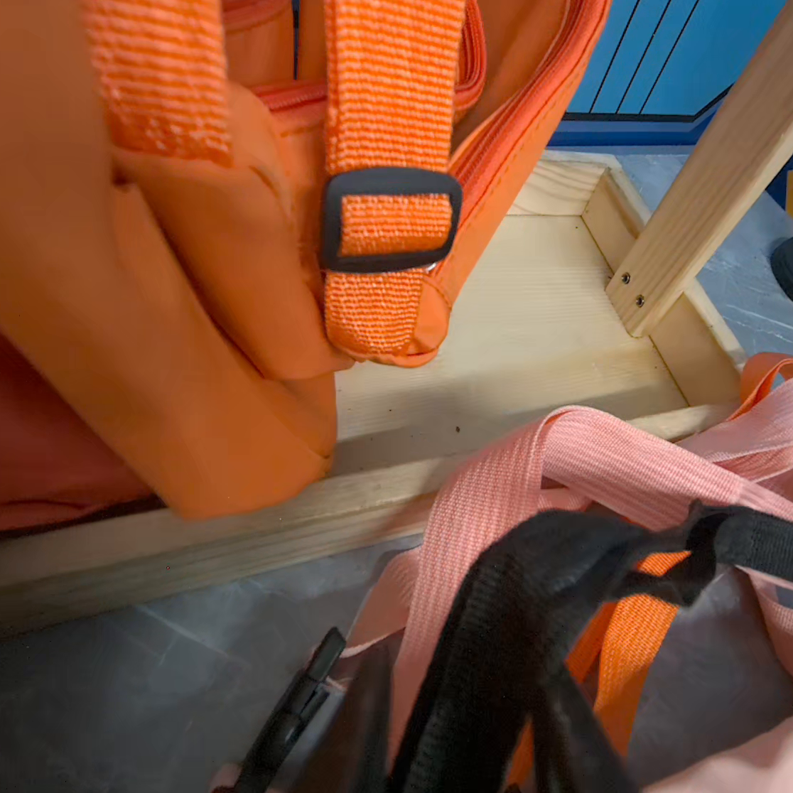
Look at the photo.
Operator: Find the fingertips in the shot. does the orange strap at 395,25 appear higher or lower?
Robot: Higher.
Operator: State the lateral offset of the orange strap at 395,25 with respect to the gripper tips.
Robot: 1.3 cm left.
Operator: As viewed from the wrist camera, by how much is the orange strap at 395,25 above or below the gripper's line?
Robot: 10.6 cm up.
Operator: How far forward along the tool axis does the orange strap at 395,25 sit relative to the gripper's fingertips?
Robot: About 4.6 cm.
